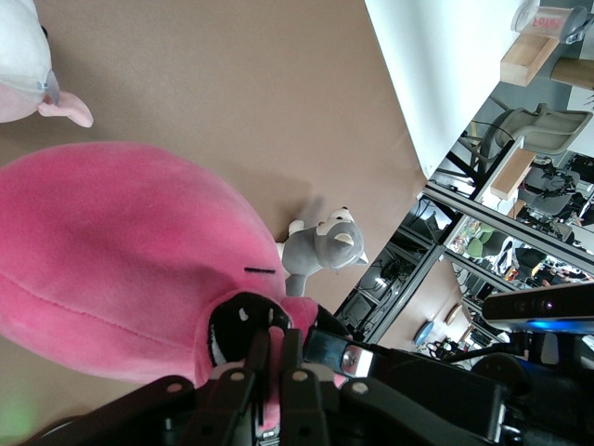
From this vantage point, how far off is the spot at pixel (135, 239)?
Answer: 7.2 inches.
How far is the toy at (121, 261) from the spot at pixel (369, 167)?
Answer: 32.0 inches.
If I'm looking through this camera, how far away is the spot at pixel (574, 404)?
Answer: 7.8 inches.
